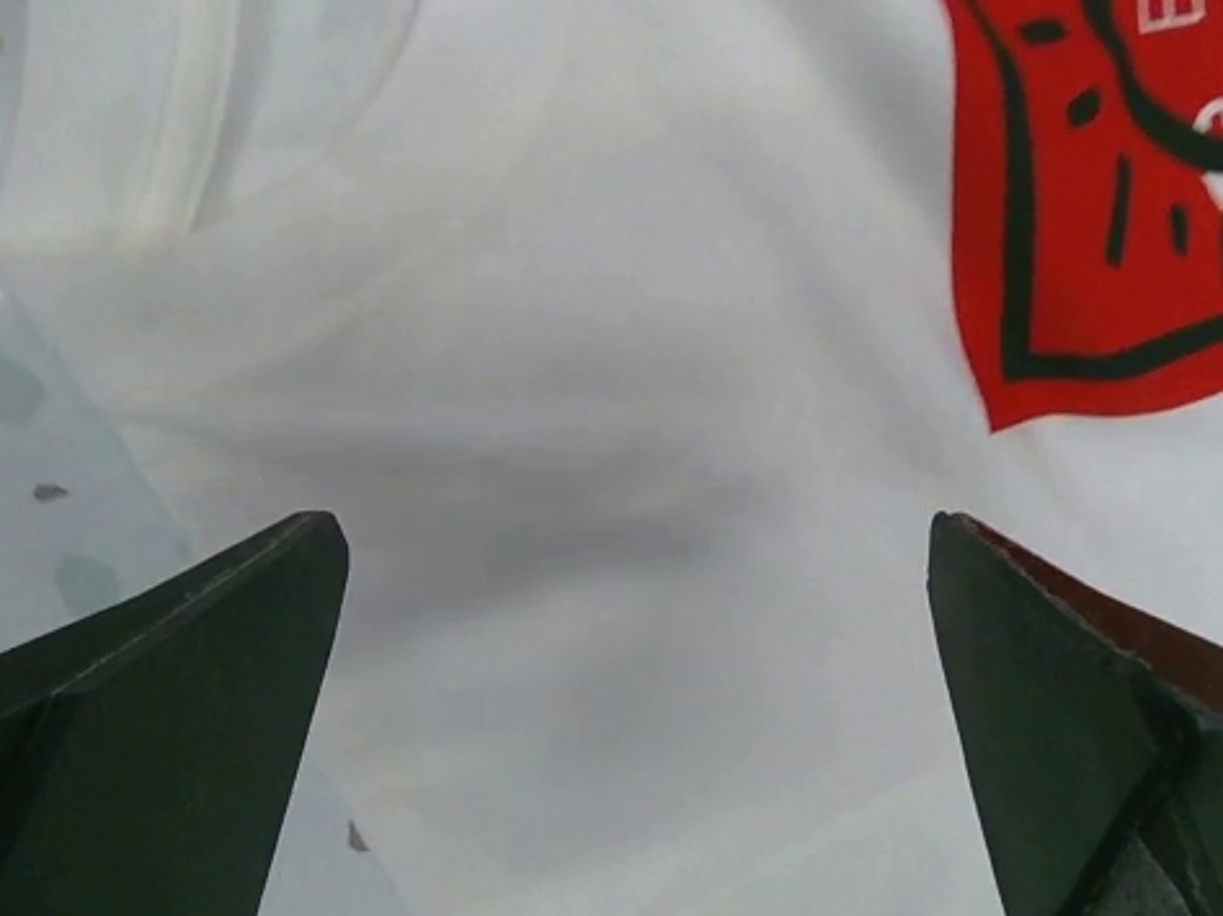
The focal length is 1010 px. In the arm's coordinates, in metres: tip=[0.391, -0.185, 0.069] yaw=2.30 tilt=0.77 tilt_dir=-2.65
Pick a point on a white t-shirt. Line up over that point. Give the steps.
White t-shirt: at (610, 331)
Where the gripper would land: (583, 464)
Gap right in the image ≈ 0.006 m
Gap up in the image ≈ 0.027 m
Image right, in the arm's axes = (cos(yaw), sin(yaw)) = (cos(2.30), sin(2.30)) = (-0.666, 0.746)
Image up, in the arm's axes = (-sin(yaw), cos(yaw)) = (-0.746, -0.666)
Move = gap right × image right + gap up × image up = 0.006 × (-0.666, 0.746) + 0.027 × (-0.746, -0.666) = (-0.024, -0.014) m
Goal = tip + move = (0.391, -0.185) + (-0.024, -0.014) = (0.367, -0.199) m
Distance to move = √((-0.024)² + (-0.014)²) = 0.028 m
Lined up to begin with (within 0.02 m)? 0.028 ≥ 0.02, so no
